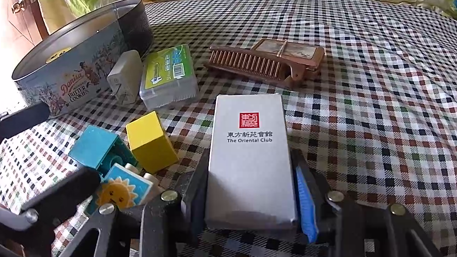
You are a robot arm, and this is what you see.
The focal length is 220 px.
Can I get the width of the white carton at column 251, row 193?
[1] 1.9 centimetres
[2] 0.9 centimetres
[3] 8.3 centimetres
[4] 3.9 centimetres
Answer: 4
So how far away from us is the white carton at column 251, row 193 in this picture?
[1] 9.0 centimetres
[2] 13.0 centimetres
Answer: 1
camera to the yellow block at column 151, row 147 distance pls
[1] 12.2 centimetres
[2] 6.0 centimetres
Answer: 1
